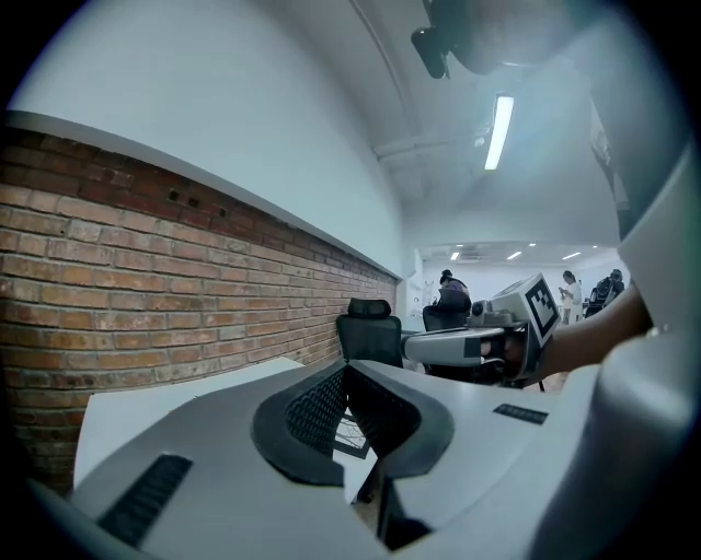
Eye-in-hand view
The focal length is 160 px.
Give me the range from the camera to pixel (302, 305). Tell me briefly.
Pixel (302, 305) is at a depth of 3.0 feet.

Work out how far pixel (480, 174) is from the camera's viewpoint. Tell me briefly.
The photo places pixel (480, 174) at a depth of 6.4 feet.

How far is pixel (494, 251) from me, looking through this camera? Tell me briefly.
The camera is separated from pixel (494, 251) by 10.1 feet.

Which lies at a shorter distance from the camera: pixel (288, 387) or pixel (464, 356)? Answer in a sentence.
Of pixel (288, 387) and pixel (464, 356), the lower depth value goes to pixel (288, 387).

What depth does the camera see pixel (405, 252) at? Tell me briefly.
Pixel (405, 252) is at a depth of 9.8 feet.

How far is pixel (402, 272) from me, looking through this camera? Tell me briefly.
In camera coordinates, pixel (402, 272) has a depth of 9.7 feet.

